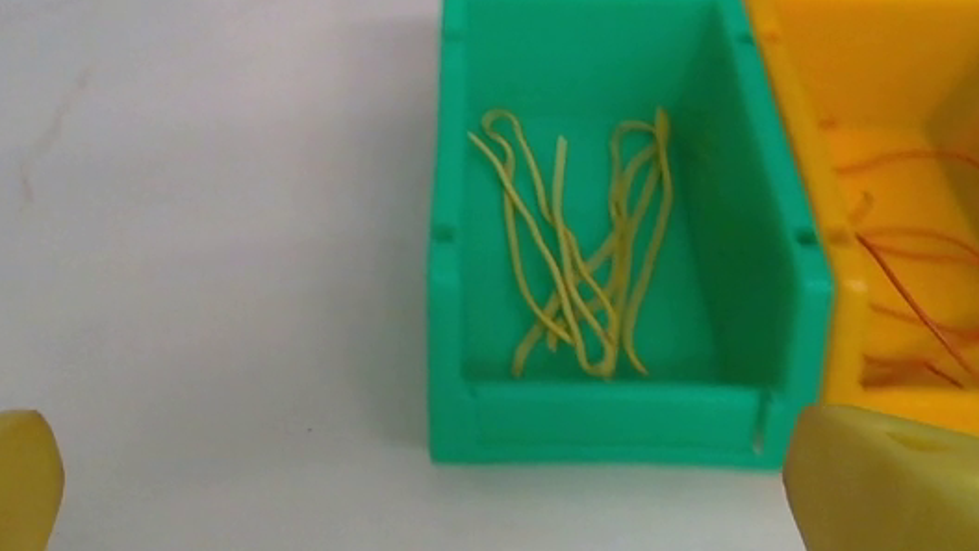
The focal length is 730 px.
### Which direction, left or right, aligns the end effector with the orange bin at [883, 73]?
Right

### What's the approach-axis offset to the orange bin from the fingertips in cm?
Approx. 23.7cm

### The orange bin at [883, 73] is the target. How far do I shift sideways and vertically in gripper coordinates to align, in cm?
Right by 20.5cm and down by 2.5cm

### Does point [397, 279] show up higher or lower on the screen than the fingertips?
Higher

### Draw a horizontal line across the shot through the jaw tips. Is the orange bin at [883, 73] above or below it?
Above

